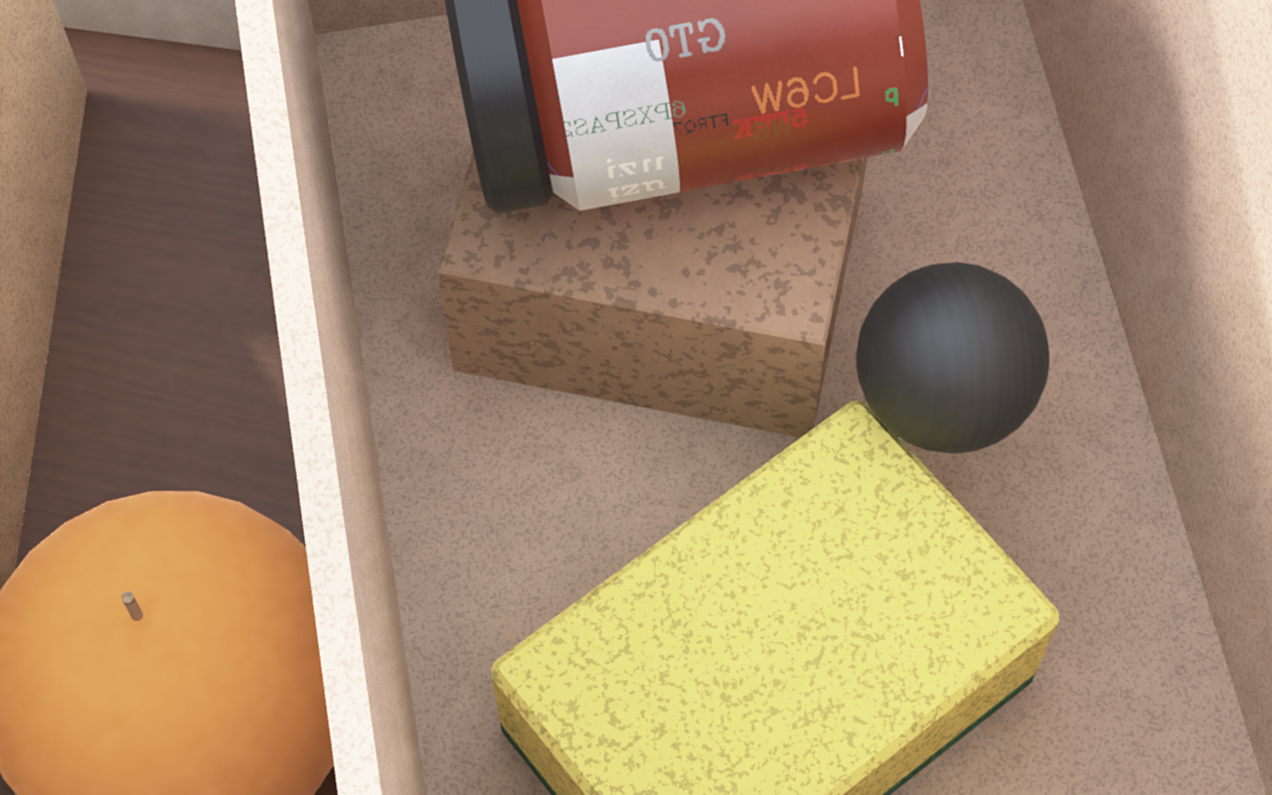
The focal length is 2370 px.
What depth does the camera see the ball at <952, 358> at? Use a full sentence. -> The distance from the camera to the ball at <952, 358> comes out to 20.0 inches.
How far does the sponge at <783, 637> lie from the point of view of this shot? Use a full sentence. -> The depth at the sponge at <783, 637> is 20.1 inches.
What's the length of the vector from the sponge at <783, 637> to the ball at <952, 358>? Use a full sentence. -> Taking depth into account, the sponge at <783, 637> and the ball at <952, 358> are 2.8 inches apart.
